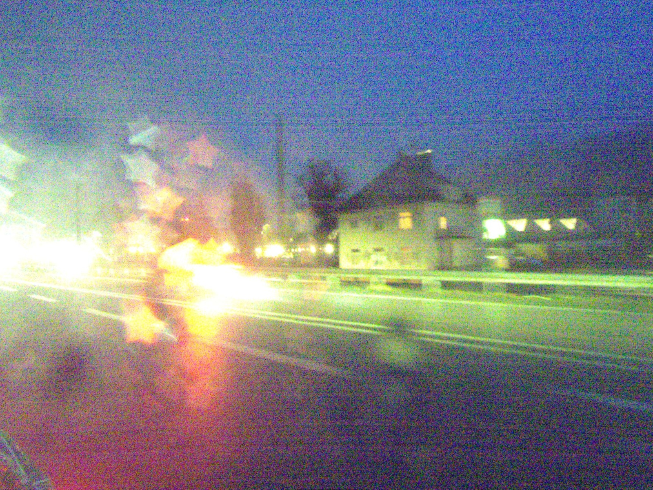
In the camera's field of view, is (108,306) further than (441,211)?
No

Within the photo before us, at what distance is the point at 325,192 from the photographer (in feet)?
233

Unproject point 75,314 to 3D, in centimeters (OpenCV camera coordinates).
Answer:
(-638, 172, 1044)

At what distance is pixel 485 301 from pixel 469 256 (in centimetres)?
3151

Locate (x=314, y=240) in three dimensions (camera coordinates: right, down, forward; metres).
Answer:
(-1.93, -0.73, 69.73)

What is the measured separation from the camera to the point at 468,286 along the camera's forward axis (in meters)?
12.6

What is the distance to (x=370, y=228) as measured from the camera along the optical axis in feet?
149

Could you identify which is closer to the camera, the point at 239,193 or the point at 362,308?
the point at 362,308

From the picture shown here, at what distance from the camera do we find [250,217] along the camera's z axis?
7011cm

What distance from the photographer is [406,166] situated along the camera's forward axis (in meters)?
46.7

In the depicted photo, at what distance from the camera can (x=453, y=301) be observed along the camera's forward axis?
12441mm

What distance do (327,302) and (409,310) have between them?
273 cm

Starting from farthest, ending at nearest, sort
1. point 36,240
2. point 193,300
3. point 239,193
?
1. point 36,240
2. point 239,193
3. point 193,300

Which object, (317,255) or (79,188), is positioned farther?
(317,255)

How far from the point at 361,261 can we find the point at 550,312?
37.2 m

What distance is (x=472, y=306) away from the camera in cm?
1047

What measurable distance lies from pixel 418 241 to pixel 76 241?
133 ft

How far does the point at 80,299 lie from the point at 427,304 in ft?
37.2

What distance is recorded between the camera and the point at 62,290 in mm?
17628

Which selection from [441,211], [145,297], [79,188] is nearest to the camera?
[145,297]

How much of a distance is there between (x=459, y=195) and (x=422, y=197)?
8.30 m

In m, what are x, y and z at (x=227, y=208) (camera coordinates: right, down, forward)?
(-17.29, -6.14, 71.14)

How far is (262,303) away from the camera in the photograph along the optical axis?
12.1m
